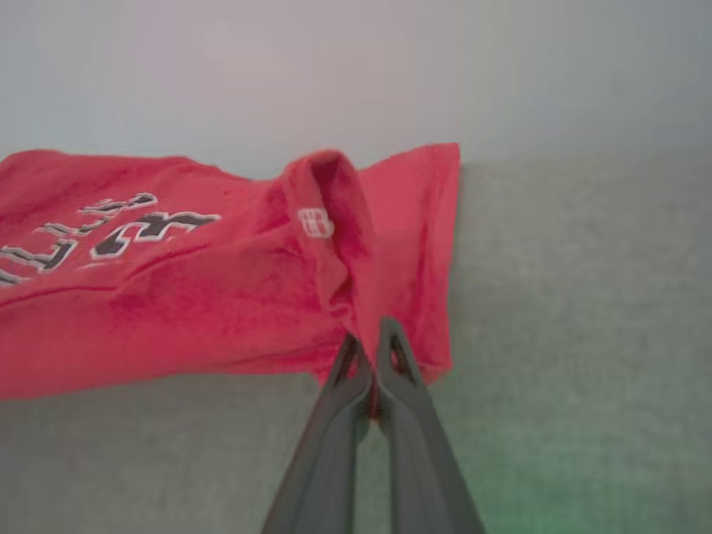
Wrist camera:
Give the 3D distance separating point (557,434) and point (690,430).
A) 9 millimeters B) 42 millimeters C) 19 millimeters D) 4 millimeters
Answer: B
depth from camera for point (224,497)
A) 549 millimeters B) 133 millimeters C) 270 millimeters
Answer: B
Point (557,434) closer than point (68,507)?
A) No B) Yes
Answer: B
Need to know the nearer one: point (220,460) or point (535,486).
A) point (535,486) B) point (220,460)
Answer: A
